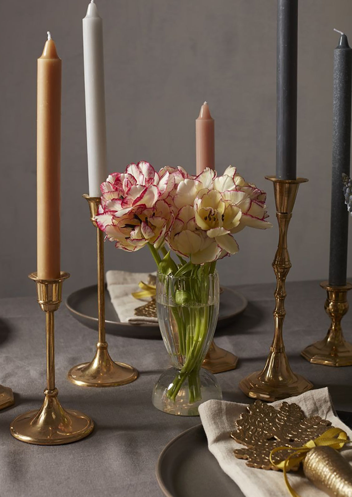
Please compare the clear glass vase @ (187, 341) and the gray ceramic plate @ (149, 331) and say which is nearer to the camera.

clear glass vase

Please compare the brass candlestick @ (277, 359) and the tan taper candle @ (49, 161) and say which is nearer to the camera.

tan taper candle

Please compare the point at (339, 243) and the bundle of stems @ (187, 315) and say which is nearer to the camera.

bundle of stems @ (187, 315)

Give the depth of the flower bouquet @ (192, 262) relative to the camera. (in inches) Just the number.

36.7

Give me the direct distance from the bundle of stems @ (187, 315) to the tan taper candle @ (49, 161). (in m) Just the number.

0.213

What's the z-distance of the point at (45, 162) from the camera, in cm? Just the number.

88.1

